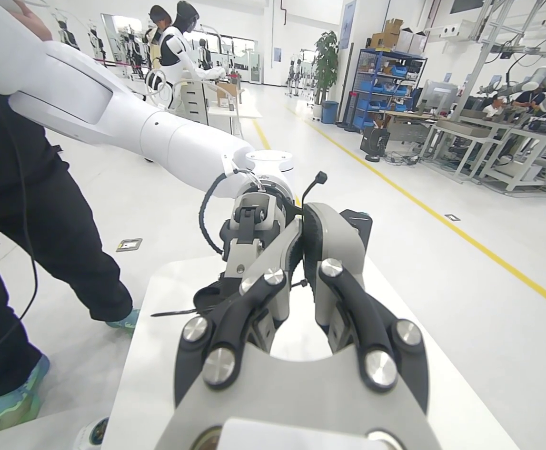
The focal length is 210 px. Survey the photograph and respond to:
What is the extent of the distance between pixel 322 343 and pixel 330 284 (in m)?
0.433

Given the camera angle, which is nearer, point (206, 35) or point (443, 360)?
point (443, 360)

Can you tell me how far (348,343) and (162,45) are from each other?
2.967 m

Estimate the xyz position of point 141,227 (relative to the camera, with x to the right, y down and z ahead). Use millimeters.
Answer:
(-1016, 12, 1847)

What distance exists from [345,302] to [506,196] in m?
4.028

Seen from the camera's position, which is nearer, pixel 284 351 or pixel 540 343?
pixel 284 351

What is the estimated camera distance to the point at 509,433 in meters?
0.785

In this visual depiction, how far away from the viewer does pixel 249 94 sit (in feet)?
18.737

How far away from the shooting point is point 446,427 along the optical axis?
33.2 cm

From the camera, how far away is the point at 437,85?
9.853ft

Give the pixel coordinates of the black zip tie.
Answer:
(320, 176)

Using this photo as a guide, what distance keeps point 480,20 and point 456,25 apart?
1.646 metres

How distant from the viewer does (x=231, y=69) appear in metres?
5.712

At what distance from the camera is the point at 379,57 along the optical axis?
12.383 feet

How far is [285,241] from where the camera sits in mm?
106

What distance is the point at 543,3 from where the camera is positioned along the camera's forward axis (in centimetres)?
218.9

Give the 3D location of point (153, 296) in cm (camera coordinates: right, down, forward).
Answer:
(-26.0, 16.0, 52.5)

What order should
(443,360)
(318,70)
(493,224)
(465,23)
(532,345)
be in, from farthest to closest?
1. (318,70)
2. (465,23)
3. (493,224)
4. (532,345)
5. (443,360)
